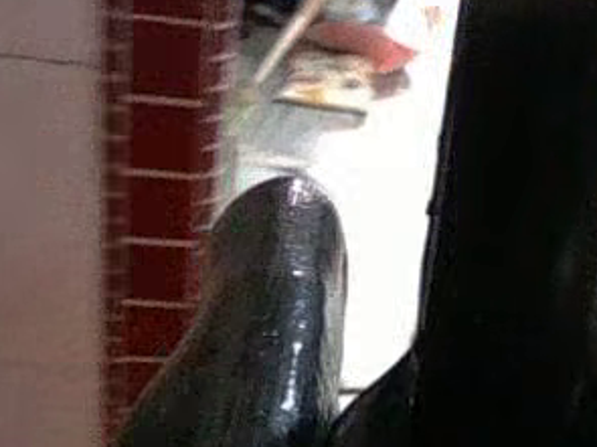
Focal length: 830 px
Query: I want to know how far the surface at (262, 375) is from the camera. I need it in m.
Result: The z-distance from the camera to the surface at (262, 375) is 0.066 meters.
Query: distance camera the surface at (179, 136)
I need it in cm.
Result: The surface at (179, 136) appears at a camera distance of 53.3 centimeters.
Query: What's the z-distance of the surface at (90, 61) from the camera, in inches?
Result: The surface at (90, 61) is at a depth of 20.1 inches.
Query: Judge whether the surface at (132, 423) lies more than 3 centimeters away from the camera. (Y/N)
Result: Y
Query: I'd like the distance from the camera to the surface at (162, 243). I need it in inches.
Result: The range from the camera to the surface at (162, 243) is 22.6 inches.
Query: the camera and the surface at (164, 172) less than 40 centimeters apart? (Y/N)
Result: N
